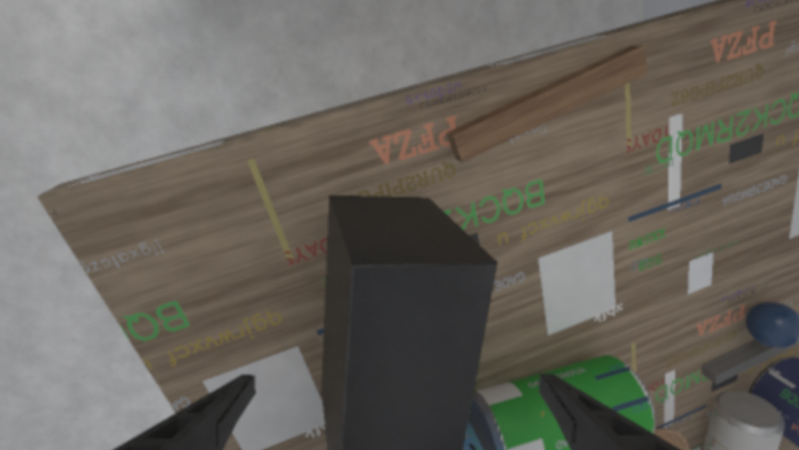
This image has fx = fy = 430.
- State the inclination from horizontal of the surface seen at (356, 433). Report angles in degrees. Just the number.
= 0
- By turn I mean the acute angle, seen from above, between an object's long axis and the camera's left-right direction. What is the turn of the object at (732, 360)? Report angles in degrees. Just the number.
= 17
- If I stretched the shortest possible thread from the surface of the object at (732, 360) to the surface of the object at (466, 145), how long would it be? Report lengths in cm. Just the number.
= 29
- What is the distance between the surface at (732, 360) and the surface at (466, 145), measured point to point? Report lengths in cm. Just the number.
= 35
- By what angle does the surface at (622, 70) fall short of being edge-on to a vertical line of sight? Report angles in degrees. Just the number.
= 90
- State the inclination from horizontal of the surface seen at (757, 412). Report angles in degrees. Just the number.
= 90
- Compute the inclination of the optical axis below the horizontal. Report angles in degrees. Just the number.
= 65
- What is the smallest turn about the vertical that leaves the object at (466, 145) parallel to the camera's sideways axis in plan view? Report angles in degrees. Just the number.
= 23
